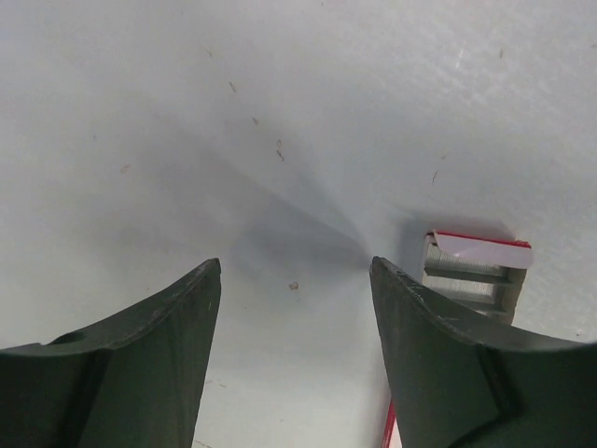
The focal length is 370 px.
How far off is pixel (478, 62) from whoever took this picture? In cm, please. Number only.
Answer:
13.0
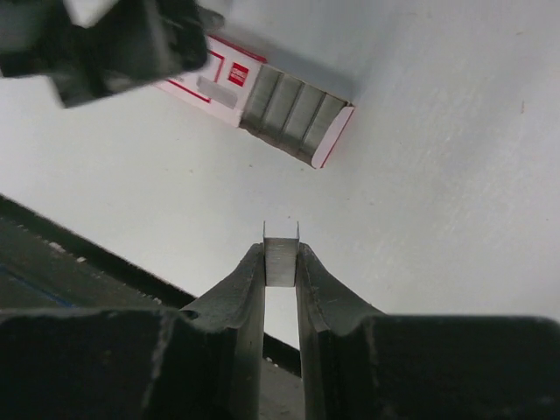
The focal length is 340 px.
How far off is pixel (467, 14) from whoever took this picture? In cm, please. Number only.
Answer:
15.4
